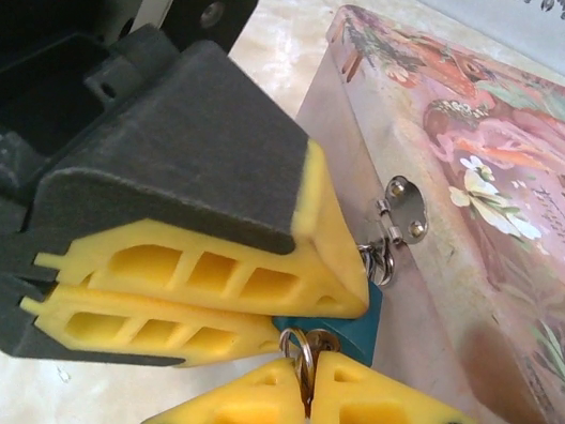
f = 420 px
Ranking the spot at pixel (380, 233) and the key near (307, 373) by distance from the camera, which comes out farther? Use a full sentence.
Of the spot at pixel (380, 233) and the key near (307, 373), the more remote from the camera is the spot at pixel (380, 233).
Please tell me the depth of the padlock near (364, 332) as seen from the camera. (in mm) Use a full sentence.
Along the camera's viewing axis, the padlock near (364, 332) is 95 mm out.
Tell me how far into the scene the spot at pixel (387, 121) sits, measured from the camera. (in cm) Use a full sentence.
Looking through the camera, the spot at pixel (387, 121) is about 13.7 cm away.
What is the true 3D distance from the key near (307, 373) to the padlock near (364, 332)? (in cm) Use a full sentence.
The real-world distance between the key near (307, 373) and the padlock near (364, 332) is approximately 2.0 cm.
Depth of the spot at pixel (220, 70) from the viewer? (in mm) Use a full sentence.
From where the picture was taken, the spot at pixel (220, 70) is about 90 mm away.
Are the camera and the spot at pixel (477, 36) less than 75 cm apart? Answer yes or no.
Yes.
